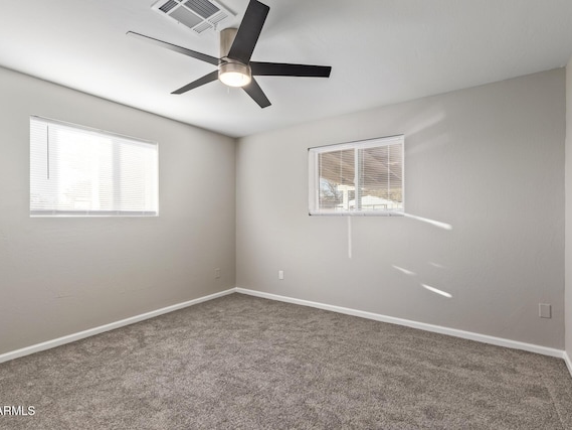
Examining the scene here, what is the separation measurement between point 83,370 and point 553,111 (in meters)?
4.30

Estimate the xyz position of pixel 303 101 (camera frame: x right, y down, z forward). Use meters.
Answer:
(0.18, -1.21, 3.33)

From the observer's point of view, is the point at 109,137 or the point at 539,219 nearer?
the point at 539,219

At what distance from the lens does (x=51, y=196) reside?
9.50ft

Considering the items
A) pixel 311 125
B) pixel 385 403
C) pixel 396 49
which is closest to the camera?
pixel 385 403

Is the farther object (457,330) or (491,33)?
(457,330)

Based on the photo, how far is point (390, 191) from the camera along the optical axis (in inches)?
138

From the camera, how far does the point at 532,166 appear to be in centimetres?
269

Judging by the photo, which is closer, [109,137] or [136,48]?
[136,48]

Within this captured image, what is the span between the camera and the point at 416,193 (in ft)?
10.8

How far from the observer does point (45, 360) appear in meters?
2.57

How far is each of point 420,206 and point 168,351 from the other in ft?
9.15

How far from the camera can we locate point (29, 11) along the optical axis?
1890 mm

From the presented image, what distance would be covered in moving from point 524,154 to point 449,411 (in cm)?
218

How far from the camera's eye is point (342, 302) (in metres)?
3.81

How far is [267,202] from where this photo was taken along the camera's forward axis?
4476 mm

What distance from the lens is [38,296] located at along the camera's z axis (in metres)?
2.76

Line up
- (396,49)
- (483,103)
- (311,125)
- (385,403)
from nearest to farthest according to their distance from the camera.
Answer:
(385,403) < (396,49) < (483,103) < (311,125)

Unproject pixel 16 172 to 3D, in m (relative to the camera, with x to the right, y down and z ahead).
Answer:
(-2.28, -0.36, 2.65)

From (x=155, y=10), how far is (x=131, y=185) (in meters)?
2.15

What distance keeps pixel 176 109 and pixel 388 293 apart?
10.3 ft

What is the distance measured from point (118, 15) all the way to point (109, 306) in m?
2.69

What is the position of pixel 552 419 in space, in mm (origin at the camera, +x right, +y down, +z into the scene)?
(1554, 1190, 1830)
